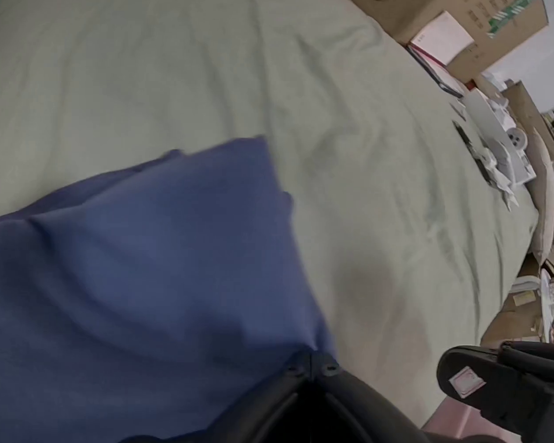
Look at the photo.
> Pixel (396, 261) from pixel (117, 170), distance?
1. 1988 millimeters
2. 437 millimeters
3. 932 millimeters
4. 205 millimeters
4. 205 millimeters
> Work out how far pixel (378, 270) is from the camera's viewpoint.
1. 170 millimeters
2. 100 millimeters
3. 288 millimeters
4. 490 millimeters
1. 170 millimeters
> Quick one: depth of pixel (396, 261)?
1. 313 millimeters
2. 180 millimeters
2. 180 millimeters
